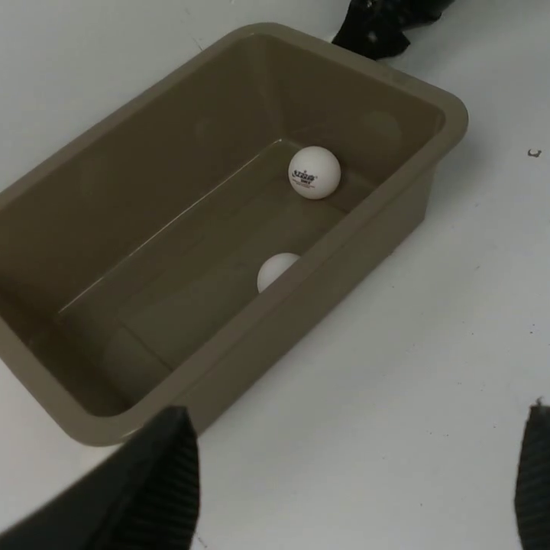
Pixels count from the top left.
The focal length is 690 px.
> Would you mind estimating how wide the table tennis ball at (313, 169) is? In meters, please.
~0.040m
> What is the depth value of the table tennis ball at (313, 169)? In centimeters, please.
~51.0cm
